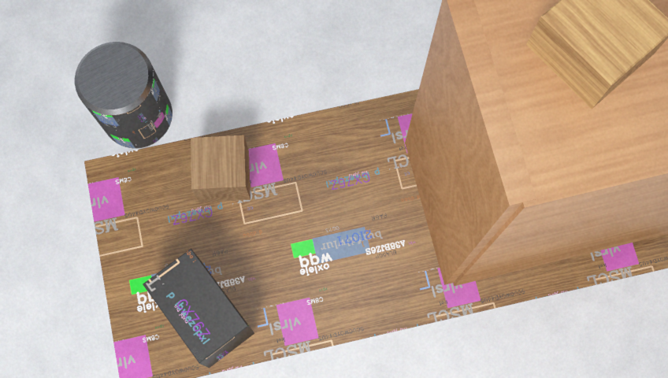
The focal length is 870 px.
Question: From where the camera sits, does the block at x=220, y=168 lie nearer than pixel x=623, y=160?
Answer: no

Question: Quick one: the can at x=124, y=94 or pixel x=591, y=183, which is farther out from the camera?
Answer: can at x=124, y=94

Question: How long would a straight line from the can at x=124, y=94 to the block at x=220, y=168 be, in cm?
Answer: 11.6

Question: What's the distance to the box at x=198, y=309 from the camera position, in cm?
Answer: 80.1

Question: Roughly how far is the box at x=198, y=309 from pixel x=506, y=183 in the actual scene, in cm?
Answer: 35.5

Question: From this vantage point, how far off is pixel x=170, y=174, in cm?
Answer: 90.5

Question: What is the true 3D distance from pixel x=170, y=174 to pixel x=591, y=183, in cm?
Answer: 48.1

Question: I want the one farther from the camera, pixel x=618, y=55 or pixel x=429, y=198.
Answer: pixel x=429, y=198

